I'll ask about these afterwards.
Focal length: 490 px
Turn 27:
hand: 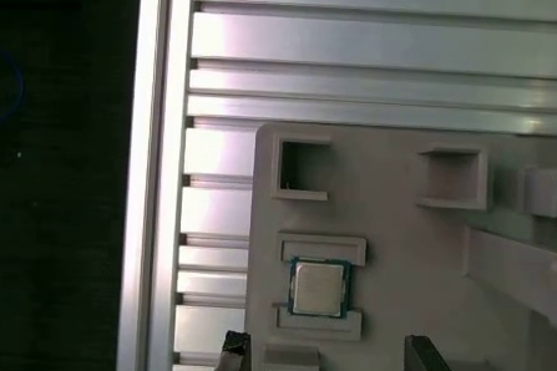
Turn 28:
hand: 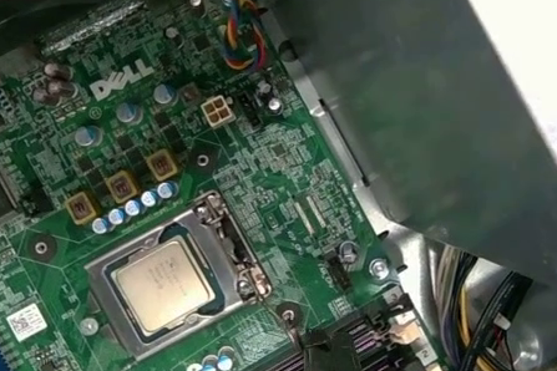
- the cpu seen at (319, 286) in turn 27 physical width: 3.7 centimeters.
